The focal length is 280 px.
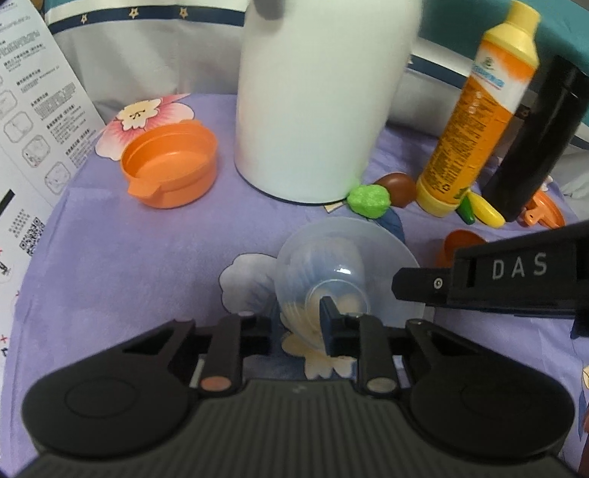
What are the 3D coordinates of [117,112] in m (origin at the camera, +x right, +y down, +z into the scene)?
(-0.271, -0.192, 0.338)

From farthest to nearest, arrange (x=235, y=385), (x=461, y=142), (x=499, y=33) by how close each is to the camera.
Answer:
(x=461, y=142)
(x=499, y=33)
(x=235, y=385)

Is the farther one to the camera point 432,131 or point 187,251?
point 432,131

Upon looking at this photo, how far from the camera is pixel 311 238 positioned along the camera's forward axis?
0.17m

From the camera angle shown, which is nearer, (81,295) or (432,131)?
(81,295)

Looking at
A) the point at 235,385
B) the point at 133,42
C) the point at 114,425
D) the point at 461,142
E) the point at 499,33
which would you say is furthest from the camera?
the point at 133,42

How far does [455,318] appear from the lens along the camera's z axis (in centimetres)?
20.5

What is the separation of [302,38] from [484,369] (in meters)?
0.19

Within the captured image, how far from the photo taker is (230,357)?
73 millimetres

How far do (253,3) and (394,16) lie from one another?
0.10m

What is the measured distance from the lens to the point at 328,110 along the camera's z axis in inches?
7.58

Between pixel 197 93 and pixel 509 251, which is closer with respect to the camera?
pixel 509 251

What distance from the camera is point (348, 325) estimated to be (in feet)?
0.33

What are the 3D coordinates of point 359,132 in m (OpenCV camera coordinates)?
(0.054, -0.088, 0.217)

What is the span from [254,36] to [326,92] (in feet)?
0.22

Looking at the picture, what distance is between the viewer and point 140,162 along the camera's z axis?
9.73 inches

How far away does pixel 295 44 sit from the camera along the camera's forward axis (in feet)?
0.51

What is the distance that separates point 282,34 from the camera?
0.493 feet

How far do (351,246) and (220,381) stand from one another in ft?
0.43

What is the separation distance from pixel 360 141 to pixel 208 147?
14.0 centimetres

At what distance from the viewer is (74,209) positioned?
21.1cm

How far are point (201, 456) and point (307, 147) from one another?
21.4cm

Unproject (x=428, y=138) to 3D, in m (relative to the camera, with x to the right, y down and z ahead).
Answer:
(0.194, -0.145, 0.358)
